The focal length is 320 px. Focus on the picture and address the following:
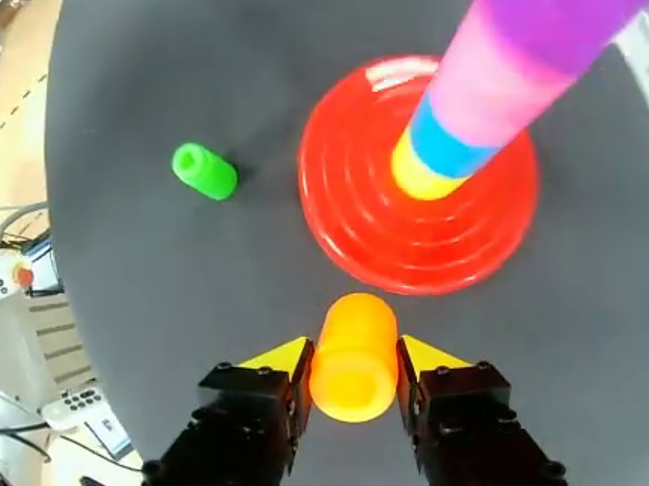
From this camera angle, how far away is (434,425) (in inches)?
2.64

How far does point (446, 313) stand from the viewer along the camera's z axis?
208 mm

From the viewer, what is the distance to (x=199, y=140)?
0.756 ft

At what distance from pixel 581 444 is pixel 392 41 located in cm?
42.0

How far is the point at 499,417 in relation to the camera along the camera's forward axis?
6.2 centimetres

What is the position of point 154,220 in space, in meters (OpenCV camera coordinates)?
(-0.140, -0.017, 0.234)

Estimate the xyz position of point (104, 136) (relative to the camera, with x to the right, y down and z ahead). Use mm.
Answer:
(-219, -98, 244)

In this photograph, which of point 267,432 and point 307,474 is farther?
point 307,474

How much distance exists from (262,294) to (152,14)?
1.052 ft

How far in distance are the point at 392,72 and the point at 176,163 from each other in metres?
0.154

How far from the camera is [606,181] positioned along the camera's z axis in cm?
19.3

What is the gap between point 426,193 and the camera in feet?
0.579

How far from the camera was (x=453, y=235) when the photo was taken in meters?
0.187

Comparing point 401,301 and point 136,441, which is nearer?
point 401,301

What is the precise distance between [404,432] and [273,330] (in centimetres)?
12.7

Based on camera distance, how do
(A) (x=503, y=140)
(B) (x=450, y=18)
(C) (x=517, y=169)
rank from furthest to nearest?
(B) (x=450, y=18), (C) (x=517, y=169), (A) (x=503, y=140)

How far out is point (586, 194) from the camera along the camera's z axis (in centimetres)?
19.6

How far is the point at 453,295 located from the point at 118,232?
0.278 m

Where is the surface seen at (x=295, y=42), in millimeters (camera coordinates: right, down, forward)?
(-28, -163, 224)

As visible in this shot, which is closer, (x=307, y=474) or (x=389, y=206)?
(x=389, y=206)

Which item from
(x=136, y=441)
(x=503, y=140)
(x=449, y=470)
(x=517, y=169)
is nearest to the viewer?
(x=449, y=470)

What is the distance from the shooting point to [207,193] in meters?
0.205

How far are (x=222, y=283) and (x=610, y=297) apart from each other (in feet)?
1.063
